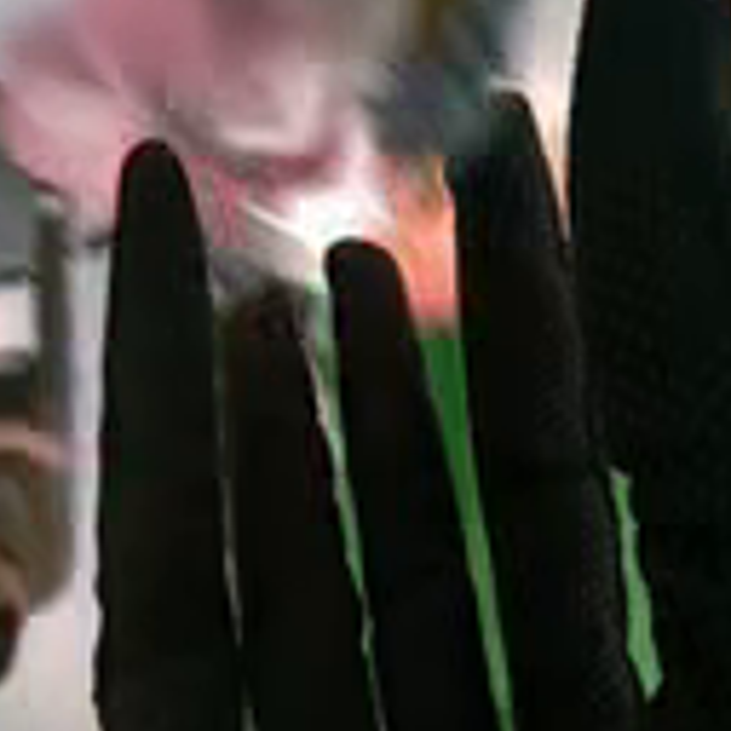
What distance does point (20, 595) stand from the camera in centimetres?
210.2

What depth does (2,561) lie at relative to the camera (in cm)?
205.4

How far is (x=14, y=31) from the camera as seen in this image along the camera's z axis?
14.7cm

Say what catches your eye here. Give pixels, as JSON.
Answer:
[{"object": "blurred pink flower", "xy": [158, 31]}]

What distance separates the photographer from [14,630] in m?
2.13
